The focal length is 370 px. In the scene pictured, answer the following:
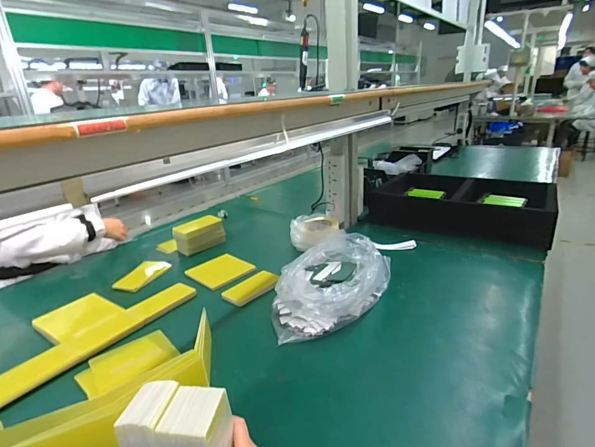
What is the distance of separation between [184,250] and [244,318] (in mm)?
395

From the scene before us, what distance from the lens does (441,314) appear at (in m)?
0.795

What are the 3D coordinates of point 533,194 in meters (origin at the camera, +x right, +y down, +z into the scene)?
(0.813, -0.099, 1.247)

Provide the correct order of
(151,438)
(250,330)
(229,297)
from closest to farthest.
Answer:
(151,438) → (250,330) → (229,297)

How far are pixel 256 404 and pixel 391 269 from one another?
511 mm

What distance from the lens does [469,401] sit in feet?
1.868

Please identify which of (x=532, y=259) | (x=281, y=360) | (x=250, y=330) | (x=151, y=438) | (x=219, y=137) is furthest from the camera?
(x=532, y=259)

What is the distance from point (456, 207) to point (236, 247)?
0.784m

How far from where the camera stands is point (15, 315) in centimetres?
92.8

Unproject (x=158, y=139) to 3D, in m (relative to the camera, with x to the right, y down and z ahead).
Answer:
(-0.200, -0.121, 0.554)

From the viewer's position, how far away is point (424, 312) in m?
0.811

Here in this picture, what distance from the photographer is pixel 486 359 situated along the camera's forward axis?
0.656 m

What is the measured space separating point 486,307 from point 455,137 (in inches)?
80.86

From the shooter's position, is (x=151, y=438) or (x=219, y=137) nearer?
(x=151, y=438)

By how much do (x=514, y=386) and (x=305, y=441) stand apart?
1.112 feet

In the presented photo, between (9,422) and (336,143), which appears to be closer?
(9,422)

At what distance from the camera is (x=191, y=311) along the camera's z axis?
866 mm

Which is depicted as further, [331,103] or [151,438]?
[331,103]

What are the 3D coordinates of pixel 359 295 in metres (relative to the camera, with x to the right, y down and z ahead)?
(0.124, 0.143, 0.738)

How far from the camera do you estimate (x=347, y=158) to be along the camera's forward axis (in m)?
1.161

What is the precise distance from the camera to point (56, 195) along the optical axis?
42.3 centimetres

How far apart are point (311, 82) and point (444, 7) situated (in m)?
0.811

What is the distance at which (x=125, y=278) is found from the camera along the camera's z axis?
991 millimetres
